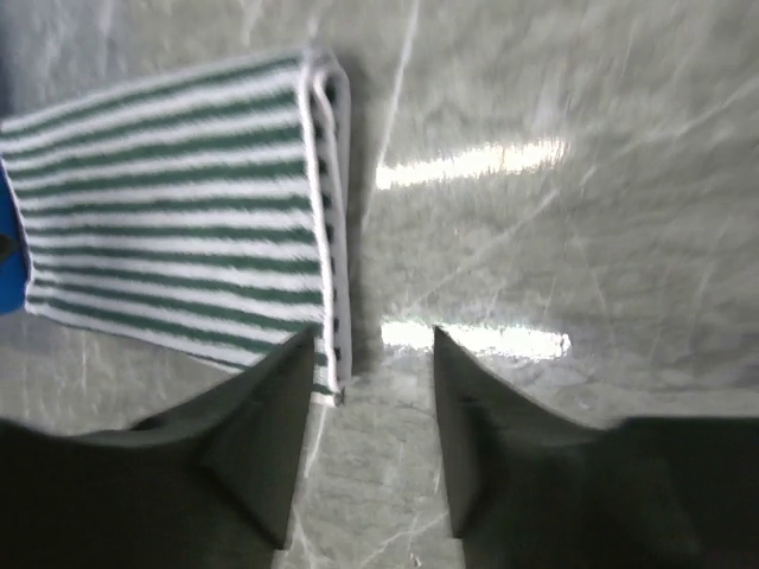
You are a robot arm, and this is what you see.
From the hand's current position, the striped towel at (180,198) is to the left.
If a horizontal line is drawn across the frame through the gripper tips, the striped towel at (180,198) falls above it.
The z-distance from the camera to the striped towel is 11 in.
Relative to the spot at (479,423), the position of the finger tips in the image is higher.
